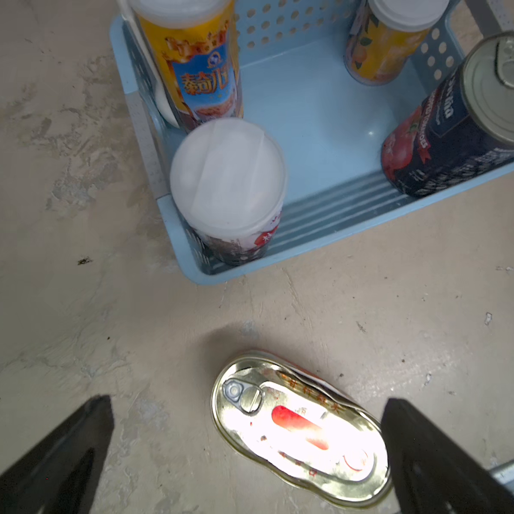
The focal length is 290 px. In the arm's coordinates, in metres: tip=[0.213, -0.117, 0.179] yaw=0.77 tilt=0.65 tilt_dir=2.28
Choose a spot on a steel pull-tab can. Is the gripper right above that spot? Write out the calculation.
Steel pull-tab can: at (291, 423)
Spot straight below the gripper: (244, 344)
Error right in the picture: about 0.034 m
Error up in the picture: about -0.050 m
Picture right, in the arm's axes = (cos(yaw), sin(yaw)) = (cos(0.77), sin(0.77)) = (0.718, 0.696)
Picture up, in the arm's axes = (-sin(yaw), cos(yaw)) = (-0.696, 0.718)
Move = error right * picture right + error up * picture up = 0.034 * (0.718, 0.696) + (-0.050) * (-0.696, 0.718) = (0.059, -0.012) m
New position = tip + move = (0.213, -0.117) + (0.059, -0.012) = (0.272, -0.129) m
Distance to move = sqrt(0.059^2 + (-0.012)^2) = 0.060 m
Lined up (within 0.02 m)? 0.060 >= 0.02, so no
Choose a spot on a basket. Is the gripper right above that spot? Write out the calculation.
Basket: at (330, 118)
Spot straight below the gripper: (244, 344)
Error right in the picture: about 0.089 m
Error up in the picture: about 0.206 m
Picture right, in the arm's axes = (cos(yaw), sin(yaw)) = (cos(0.77), sin(0.77)) = (0.718, 0.696)
Picture up, in the arm's axes = (-sin(yaw), cos(yaw)) = (-0.696, 0.718)
Move = error right * picture right + error up * picture up = 0.089 * (0.718, 0.696) + 0.206 * (-0.696, 0.718) = (-0.079, 0.210) m
New position = tip + move = (0.213, -0.117) + (-0.079, 0.210) = (0.134, 0.093) m
Distance to move = sqrt((-0.079)^2 + 0.210^2) = 0.224 m
Lined up (within 0.02 m)? 0.224 >= 0.02, so no
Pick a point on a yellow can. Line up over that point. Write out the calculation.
Yellow can: at (390, 25)
Spot straight below the gripper: (244, 344)
Error right in the picture: about 0.119 m
Error up in the picture: about 0.240 m
Picture right, in the arm's axes = (cos(yaw), sin(yaw)) = (cos(0.77), sin(0.77)) = (0.718, 0.696)
Picture up, in the arm's axes = (-sin(yaw), cos(yaw)) = (-0.696, 0.718)
Move = error right * picture right + error up * picture up = 0.119 * (0.718, 0.696) + 0.240 * (-0.696, 0.718) = (-0.082, 0.255) m
New position = tip + move = (0.213, -0.117) + (-0.082, 0.255) = (0.131, 0.138) m
Distance to move = sqrt((-0.082)^2 + 0.255^2) = 0.268 m
Lined up to begin with (within 0.02 m)? 0.268 >= 0.02, so no
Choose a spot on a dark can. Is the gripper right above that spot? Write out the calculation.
Dark can: at (499, 108)
Spot straight below the gripper: (244, 344)
Error right in the picture: about 0.157 m
Error up in the picture: about 0.143 m
Picture right, in the arm's axes = (cos(yaw), sin(yaw)) = (cos(0.77), sin(0.77)) = (0.718, 0.696)
Picture up, in the arm's axes = (-sin(yaw), cos(yaw)) = (-0.696, 0.718)
Move = error right * picture right + error up * picture up = 0.157 * (0.718, 0.696) + 0.143 * (-0.696, 0.718) = (0.013, 0.212) m
New position = tip + move = (0.213, -0.117) + (0.013, 0.212) = (0.226, 0.095) m
Distance to move = sqrt(0.013^2 + 0.212^2) = 0.212 m
Lined up (within 0.02 m)? 0.212 >= 0.02, so no
